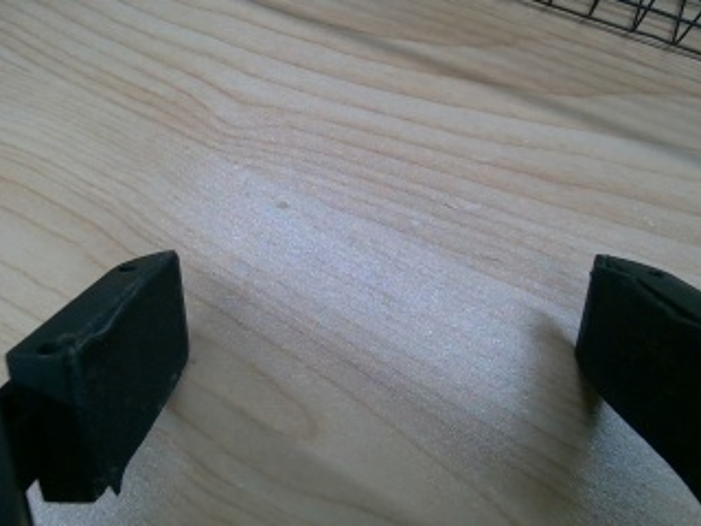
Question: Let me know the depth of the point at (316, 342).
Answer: The camera is separated from the point at (316, 342) by 101 millimeters.

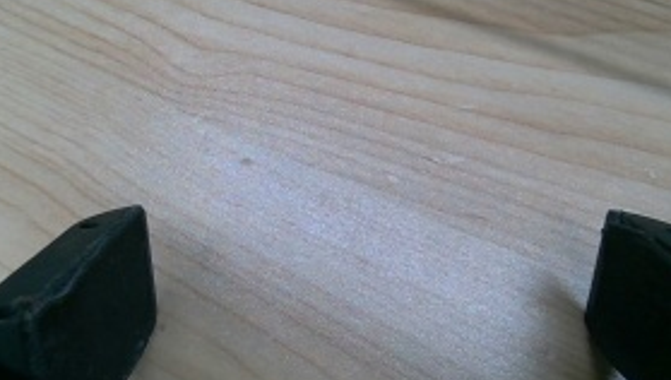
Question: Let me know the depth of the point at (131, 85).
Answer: The camera is separated from the point at (131, 85) by 126 millimeters.

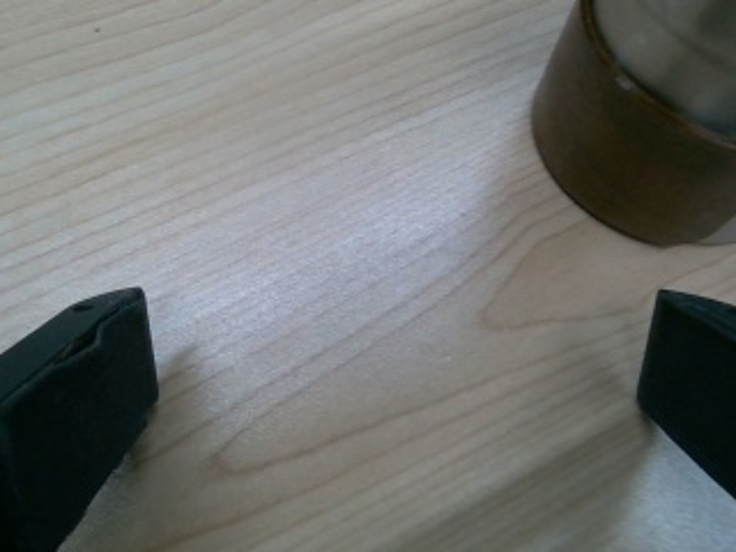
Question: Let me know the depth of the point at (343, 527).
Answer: The camera is separated from the point at (343, 527) by 88 millimeters.

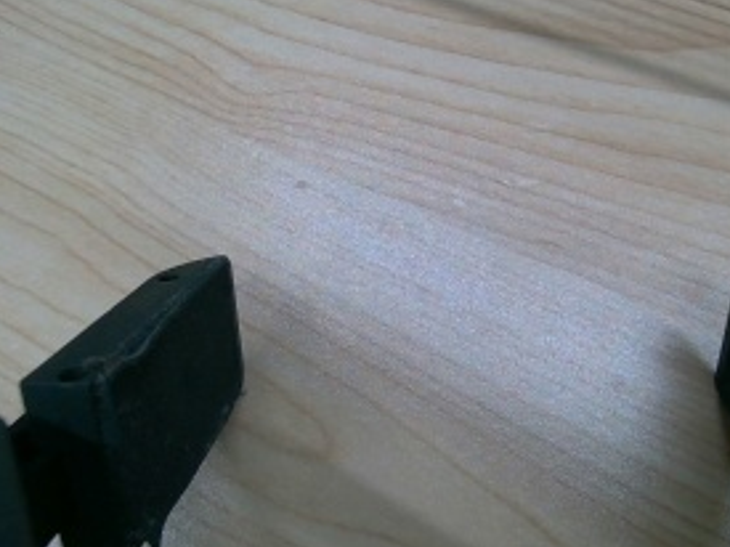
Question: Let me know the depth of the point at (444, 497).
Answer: The camera is separated from the point at (444, 497) by 91 millimeters.

